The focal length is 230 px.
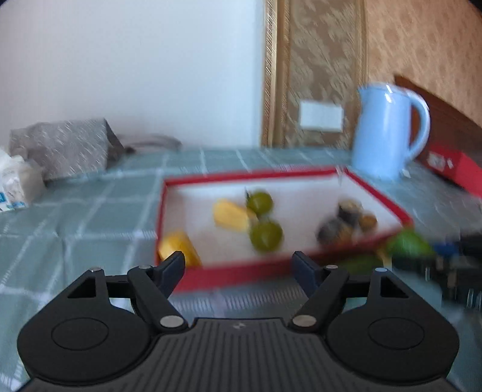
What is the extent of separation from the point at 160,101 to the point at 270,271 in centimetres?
67.8

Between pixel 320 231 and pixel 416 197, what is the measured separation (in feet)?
1.115

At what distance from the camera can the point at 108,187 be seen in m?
0.369

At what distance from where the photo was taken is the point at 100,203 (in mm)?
318

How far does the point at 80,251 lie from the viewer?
214 millimetres

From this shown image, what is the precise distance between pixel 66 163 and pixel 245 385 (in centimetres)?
53.1

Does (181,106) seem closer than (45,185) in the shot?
No

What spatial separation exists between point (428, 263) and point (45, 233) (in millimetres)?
444

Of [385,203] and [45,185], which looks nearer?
[385,203]

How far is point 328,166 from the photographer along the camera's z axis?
0.526 meters

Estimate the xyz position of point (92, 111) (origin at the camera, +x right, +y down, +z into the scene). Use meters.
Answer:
(-0.511, -0.295, 0.618)

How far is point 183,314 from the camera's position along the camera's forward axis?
163 mm

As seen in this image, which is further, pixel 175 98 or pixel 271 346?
pixel 175 98

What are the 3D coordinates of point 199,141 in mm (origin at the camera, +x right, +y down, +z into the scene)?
(-143, -186, 757)

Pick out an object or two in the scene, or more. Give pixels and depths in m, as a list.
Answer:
- pale yellow chunk [231, 215]: 0.260 m

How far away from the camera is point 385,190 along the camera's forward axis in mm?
421

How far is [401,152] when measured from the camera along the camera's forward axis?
0.461 m

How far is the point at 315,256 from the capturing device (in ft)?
0.628
